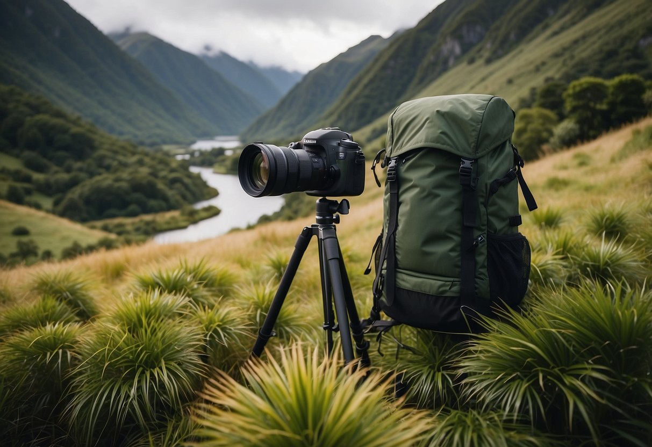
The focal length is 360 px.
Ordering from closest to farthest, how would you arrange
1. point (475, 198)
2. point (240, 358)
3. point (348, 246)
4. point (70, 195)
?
point (475, 198) → point (240, 358) → point (348, 246) → point (70, 195)

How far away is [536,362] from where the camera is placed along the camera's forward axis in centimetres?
153

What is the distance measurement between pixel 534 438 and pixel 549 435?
0.22m

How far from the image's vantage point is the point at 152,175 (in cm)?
7612

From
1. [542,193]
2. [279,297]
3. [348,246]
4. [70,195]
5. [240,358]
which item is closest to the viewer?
[279,297]

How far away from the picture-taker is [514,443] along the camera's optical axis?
1377mm

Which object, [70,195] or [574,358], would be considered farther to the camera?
[70,195]

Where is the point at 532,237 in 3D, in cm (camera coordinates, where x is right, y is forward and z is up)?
(203, 356, -14)

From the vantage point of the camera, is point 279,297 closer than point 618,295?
No

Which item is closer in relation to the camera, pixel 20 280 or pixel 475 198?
pixel 475 198

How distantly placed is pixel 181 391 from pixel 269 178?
1388 mm

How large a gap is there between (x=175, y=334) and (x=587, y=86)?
23.7 m

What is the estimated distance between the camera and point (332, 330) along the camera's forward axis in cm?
207

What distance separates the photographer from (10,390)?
86.7 inches

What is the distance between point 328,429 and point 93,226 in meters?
67.5

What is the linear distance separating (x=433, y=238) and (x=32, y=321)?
3232 mm

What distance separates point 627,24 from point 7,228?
79.9m

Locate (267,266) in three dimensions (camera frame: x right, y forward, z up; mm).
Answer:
(-681, 4230, -501)

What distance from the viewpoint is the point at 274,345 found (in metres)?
2.89

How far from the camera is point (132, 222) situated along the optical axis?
2382 inches

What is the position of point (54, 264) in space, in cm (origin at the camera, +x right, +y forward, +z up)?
(-506, 672, -76)

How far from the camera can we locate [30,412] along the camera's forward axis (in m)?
2.26

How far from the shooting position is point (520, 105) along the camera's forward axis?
40938mm
